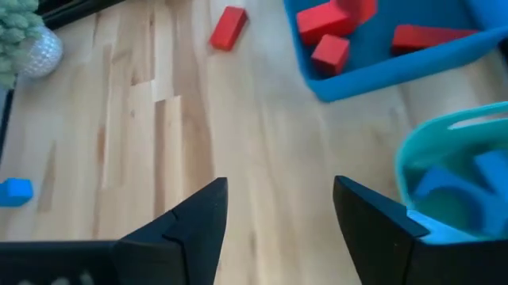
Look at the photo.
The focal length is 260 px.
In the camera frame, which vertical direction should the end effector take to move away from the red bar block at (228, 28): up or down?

down

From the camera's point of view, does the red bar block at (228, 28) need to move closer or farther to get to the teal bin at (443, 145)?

closer

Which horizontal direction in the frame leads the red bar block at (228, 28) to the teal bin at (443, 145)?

right

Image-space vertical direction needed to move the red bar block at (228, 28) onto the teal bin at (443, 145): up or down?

down

